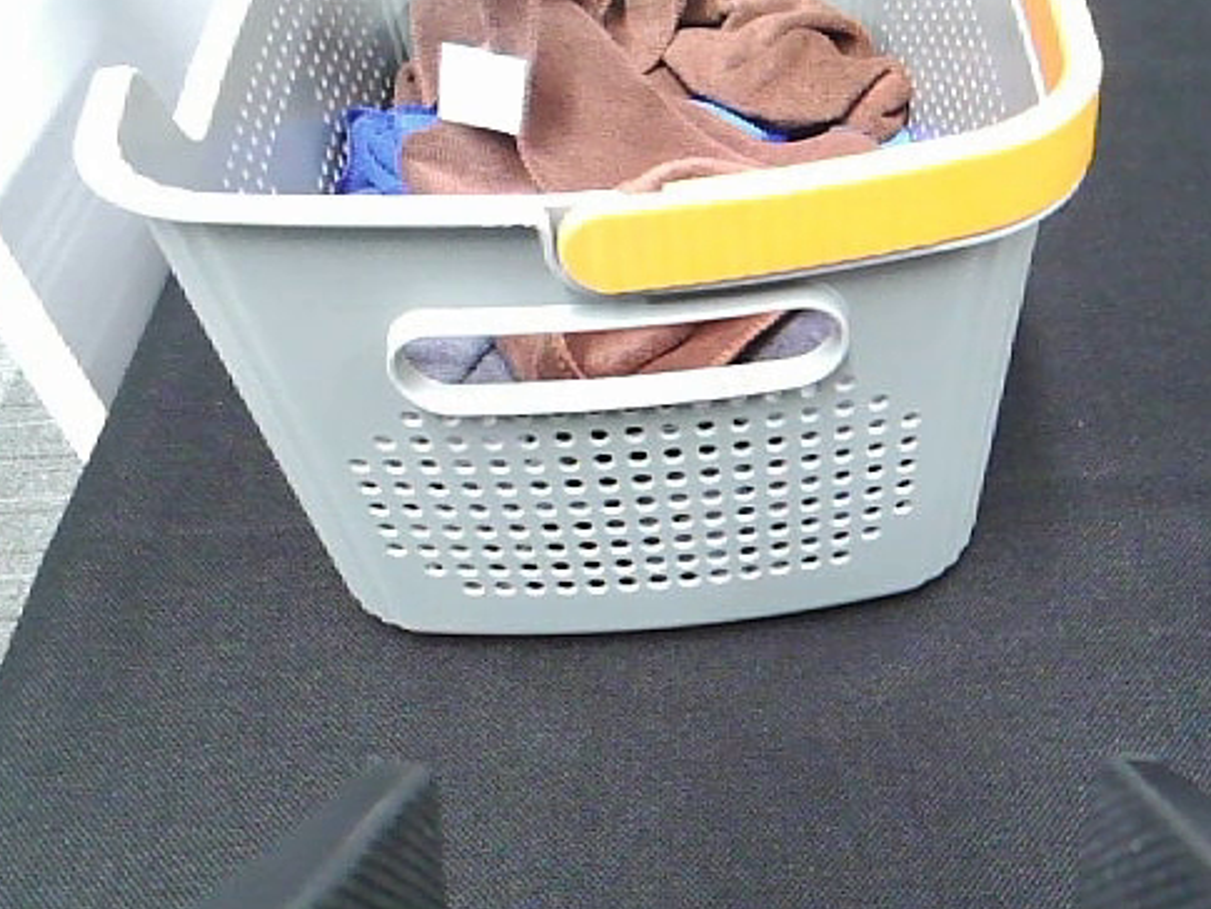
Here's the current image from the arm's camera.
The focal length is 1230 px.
> After the wrist spins the camera 360 degrees about its viewing axis, where does the blue cloth @ <375, 131> appear, left or right?
left
> Which way should the blue cloth @ <375, 131> slide to get farther from the centre of the photo, right or left?
left
